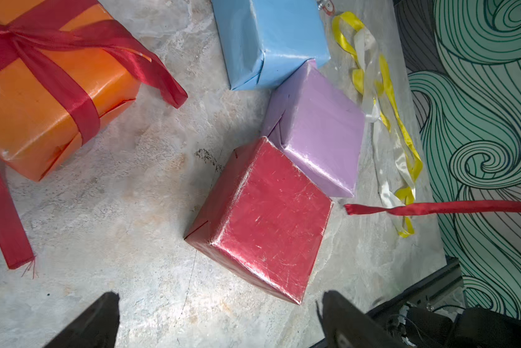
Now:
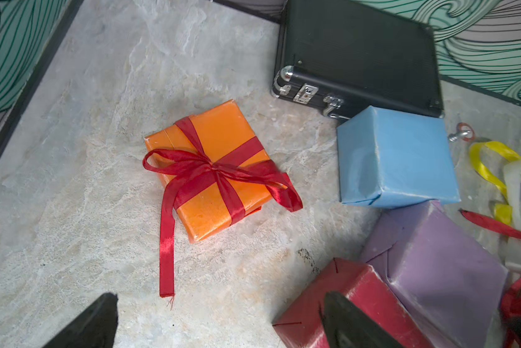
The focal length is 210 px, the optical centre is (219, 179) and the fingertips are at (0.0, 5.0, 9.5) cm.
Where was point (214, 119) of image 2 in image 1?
out of view
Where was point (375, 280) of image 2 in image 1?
[270, 150]
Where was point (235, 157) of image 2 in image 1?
[48, 16]
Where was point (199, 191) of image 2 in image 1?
out of view
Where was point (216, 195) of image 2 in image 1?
[27, 81]
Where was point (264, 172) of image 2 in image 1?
[105, 35]
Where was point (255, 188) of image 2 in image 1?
[97, 62]
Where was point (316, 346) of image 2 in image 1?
[225, 235]
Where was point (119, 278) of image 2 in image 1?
out of view
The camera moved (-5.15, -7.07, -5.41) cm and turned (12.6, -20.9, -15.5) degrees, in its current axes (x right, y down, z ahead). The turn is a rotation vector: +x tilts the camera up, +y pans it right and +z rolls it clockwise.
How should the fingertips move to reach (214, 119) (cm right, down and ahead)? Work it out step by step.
Match in image 1: out of view, so can't triangulate
Depth ≈ 28.0 cm
Right of the camera ≈ -0.7 cm
Down from the camera ≈ -7.6 cm
From the fingertips = (right, down, depth) - fingertips = (-0.7, -7.6, 28.0) - (0.0, 5.0, 9.5) = (-0.7, -12.6, 18.5) cm
If I closed now, would that point be between the fingertips? no
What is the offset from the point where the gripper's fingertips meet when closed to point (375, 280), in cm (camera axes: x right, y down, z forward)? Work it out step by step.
Match in image 1: (270, 150)
Lens distortion: small, but non-square pixels can throw off triangulation
Depth ≈ 25.7 cm
Right of the camera ≈ 19.1 cm
Down from the camera ≈ 11.6 cm
From the fingertips = (right, down, depth) - fingertips = (19.1, 11.6, 25.7) - (0.0, 5.0, 9.5) = (19.1, 6.6, 16.2) cm
If I closed now, would that point be between the fingertips? no
